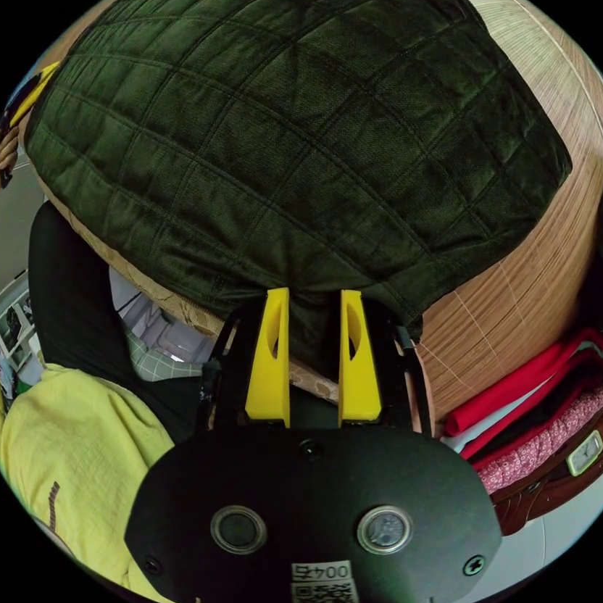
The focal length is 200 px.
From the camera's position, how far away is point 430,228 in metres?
0.13

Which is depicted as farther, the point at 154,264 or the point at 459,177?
the point at 154,264

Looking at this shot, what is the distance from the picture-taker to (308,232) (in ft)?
0.46

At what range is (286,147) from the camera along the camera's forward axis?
0.11m

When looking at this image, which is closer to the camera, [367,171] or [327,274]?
[367,171]

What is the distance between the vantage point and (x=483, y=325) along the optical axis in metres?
0.23

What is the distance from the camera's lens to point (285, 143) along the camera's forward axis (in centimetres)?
10.6

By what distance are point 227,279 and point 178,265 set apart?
44 mm

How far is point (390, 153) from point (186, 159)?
141 mm

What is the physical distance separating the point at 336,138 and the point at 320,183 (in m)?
0.03

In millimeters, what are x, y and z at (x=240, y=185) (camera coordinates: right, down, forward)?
(-42, -78, 121)

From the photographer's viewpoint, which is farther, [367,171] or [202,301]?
[202,301]

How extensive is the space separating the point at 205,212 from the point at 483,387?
1.914 feet

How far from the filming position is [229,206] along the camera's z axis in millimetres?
128

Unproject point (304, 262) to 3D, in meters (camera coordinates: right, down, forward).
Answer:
(0.002, -0.030, 0.154)

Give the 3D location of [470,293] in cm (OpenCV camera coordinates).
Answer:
(22.0, -1.0, 20.6)

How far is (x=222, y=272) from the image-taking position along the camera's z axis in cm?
15.8

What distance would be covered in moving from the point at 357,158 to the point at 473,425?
1.982 ft

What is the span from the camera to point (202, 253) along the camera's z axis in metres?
0.14

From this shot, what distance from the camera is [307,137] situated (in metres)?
0.10

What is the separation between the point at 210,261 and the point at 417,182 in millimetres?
168
